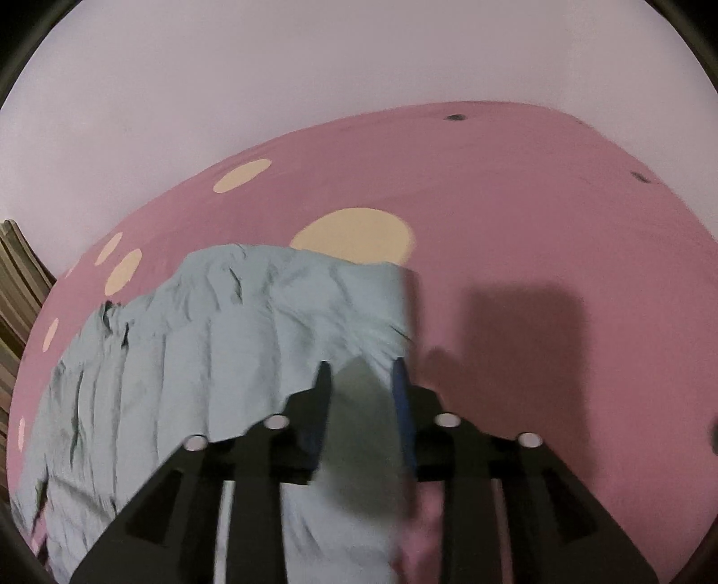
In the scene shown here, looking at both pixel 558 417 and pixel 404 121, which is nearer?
pixel 558 417

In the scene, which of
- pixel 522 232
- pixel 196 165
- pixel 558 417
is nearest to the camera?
pixel 558 417

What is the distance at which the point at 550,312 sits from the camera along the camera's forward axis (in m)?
0.156

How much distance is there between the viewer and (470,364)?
0.152 meters

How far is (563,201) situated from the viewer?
219 millimetres

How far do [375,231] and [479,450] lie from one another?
207 millimetres

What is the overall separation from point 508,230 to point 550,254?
43 millimetres

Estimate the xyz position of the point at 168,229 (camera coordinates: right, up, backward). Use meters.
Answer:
(-0.322, 0.120, -0.367)

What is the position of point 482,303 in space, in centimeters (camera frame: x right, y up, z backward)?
(8.2, -0.1, -17.4)

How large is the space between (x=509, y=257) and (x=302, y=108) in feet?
1.622

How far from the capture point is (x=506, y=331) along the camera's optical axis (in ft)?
0.517

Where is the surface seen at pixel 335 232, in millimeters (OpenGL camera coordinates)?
(-24, 64, -250)

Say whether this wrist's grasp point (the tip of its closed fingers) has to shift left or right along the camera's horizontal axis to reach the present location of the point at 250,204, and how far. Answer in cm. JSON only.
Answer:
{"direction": "left", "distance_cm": 14.9}

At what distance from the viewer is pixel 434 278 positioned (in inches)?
7.70

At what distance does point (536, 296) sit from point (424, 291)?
0.083m

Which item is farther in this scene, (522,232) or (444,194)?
(444,194)

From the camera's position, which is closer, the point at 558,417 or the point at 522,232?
the point at 558,417

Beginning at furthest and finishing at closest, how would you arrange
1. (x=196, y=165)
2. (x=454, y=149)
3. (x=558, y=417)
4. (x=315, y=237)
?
1. (x=196, y=165)
2. (x=454, y=149)
3. (x=315, y=237)
4. (x=558, y=417)

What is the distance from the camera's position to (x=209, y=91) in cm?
36.7

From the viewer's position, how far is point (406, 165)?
1.001ft

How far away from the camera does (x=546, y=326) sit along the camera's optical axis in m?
0.152

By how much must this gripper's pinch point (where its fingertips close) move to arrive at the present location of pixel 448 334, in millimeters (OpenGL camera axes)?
(53, 16, -37)

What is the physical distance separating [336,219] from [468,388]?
0.648ft

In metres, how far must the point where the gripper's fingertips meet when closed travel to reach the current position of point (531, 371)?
0.101

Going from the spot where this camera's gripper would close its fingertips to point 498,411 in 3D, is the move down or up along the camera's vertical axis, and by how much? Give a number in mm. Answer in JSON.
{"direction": "down", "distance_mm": 25}

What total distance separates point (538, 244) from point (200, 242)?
376mm

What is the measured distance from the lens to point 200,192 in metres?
0.419
